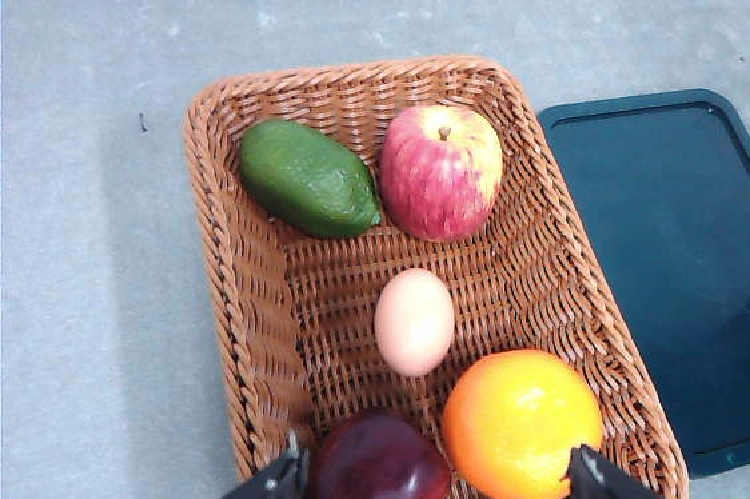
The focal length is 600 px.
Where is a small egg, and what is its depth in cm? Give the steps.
Pixel: (414, 316)
Edges: (414, 268), (414, 375)
Apparent size = 375 - 268 = 107 px
Real size: about 5.8 cm
Distance from the camera = focal length * real size / apparent size = 600 * 5.8 / 107 = 32.5 cm
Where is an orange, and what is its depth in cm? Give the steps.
Pixel: (521, 407)
Edges: (479, 489), (562, 362)
Apparent size = sqrt((562 - 479)^2 + (489 - 362)^2) = 152 px
Real size: about 7.3 cm
Distance from the camera = focal length * real size / apparent size = 600 * 7.3 / 152 = 28.8 cm
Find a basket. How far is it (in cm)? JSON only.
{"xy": [295, 294], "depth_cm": 35.3}
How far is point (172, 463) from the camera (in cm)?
31.9
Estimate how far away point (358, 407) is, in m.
0.333
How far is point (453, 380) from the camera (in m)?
0.349
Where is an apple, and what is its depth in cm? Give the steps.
Pixel: (441, 159)
Edges: (440, 106), (440, 240)
Apparent size = 240 - 106 = 134 px
Real size: about 7.5 cm
Distance from the camera = focal length * real size / apparent size = 600 * 7.5 / 134 = 33.6 cm
